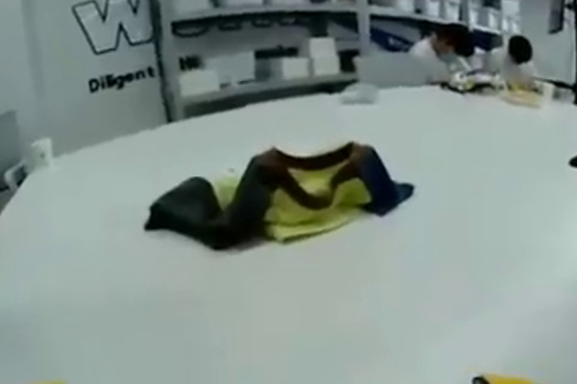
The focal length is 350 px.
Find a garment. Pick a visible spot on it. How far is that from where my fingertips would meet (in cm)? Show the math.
Where the fingertips would meet: pixel (272, 360), depth ~ 12.4 cm
Garment: pixel (289, 196), depth ~ 38.1 cm
Ahead = object depth - fingertip depth = 38.1 - 12.4 = 25.7 cm
Right of the fingertips ~ 1.4 cm
Down from the fingertips ~ -8.5 cm
Total distance = sqrt(ahead**2 + right**2 + down**2) = sqrt(25.7**2 + 1.4**2 + (-8.5)**2) = 27.1 cm
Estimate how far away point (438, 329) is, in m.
0.239
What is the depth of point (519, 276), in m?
0.273
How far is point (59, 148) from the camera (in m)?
2.195
